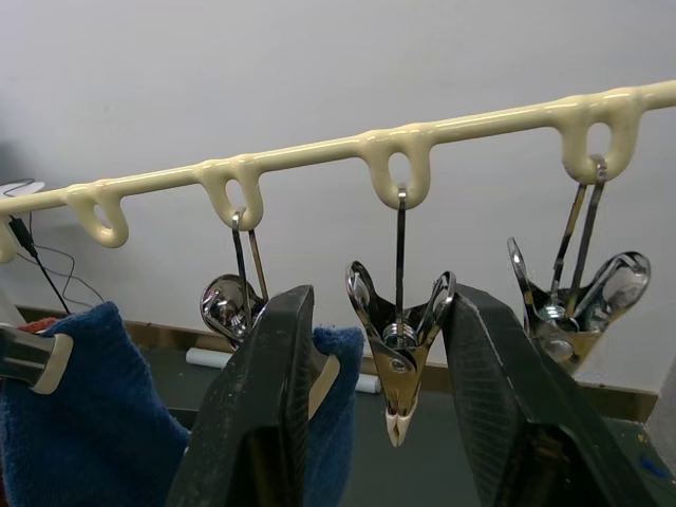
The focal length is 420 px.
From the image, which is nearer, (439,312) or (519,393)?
(519,393)

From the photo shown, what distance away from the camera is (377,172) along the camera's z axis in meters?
0.124

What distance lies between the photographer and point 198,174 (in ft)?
0.454

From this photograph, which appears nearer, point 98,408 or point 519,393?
point 519,393

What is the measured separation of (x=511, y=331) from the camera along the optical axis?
76mm

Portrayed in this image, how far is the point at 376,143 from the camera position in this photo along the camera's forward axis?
0.391 ft

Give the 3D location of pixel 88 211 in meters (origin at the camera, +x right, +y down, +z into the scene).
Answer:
(-0.091, -0.014, 0.150)

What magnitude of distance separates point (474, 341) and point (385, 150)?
0.062 meters

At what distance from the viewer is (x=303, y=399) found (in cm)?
7.9

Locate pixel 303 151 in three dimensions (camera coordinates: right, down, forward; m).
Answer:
(-0.011, -0.031, 0.132)

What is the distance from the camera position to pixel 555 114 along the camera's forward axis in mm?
115

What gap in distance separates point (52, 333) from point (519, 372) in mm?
168

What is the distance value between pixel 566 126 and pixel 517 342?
7.5cm

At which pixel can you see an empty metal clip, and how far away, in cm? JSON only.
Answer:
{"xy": [398, 350], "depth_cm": 11.7}

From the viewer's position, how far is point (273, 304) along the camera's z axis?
3.48 inches

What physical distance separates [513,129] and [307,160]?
0.062m

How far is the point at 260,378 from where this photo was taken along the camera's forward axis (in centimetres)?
6.6
